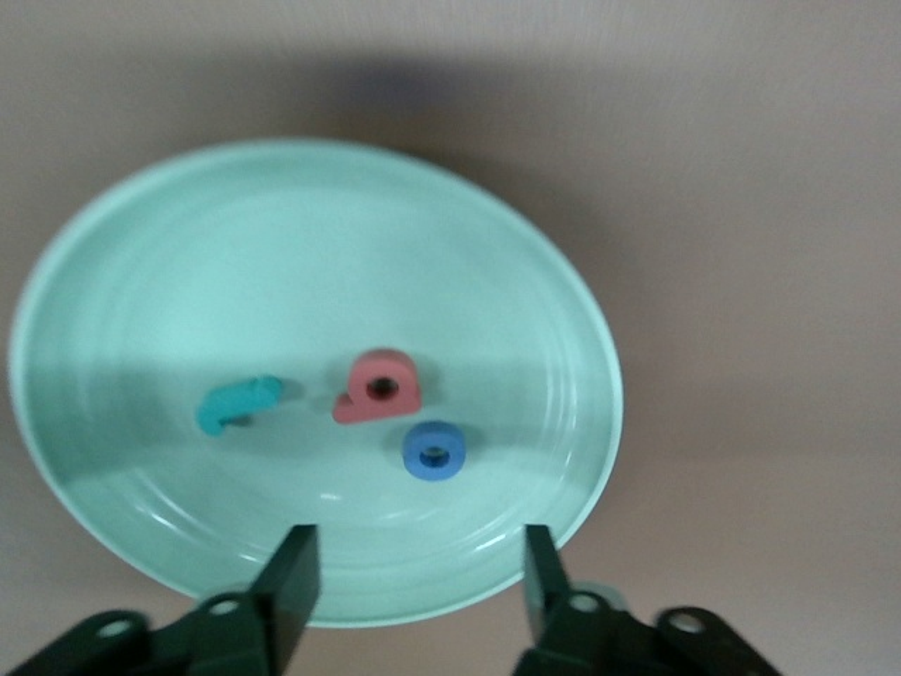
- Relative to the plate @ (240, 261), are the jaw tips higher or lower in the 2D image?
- lower
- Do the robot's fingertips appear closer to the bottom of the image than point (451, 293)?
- yes
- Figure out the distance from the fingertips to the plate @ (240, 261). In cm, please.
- approx. 10.6 cm
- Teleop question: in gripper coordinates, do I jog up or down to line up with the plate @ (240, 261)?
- up
